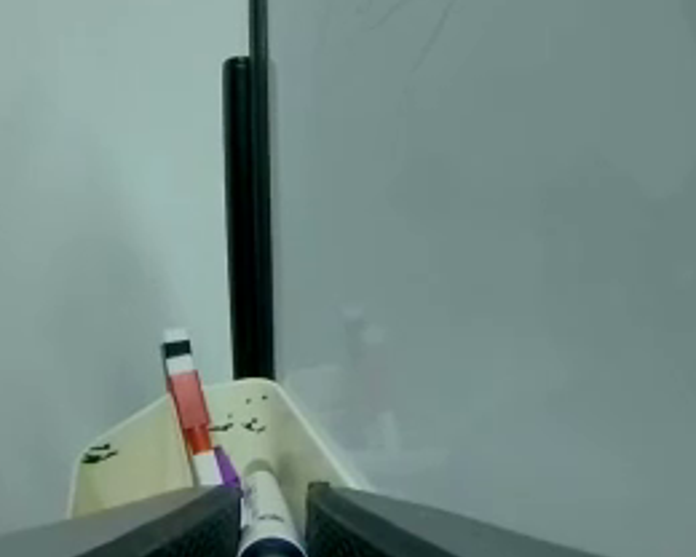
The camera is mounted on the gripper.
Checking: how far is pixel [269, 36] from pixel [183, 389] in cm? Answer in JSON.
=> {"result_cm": 16.3}
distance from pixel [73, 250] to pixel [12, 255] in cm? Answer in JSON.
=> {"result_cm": 4.8}
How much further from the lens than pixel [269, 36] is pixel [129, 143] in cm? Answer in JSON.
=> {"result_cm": 3.9}
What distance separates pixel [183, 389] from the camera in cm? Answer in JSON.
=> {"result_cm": 15.6}
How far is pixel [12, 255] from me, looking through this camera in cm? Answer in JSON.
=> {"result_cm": 20.8}
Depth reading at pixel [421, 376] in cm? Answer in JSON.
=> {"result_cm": 9.3}
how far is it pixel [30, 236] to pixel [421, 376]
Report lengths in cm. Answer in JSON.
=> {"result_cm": 25.1}
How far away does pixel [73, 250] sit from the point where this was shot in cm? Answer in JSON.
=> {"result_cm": 21.5}
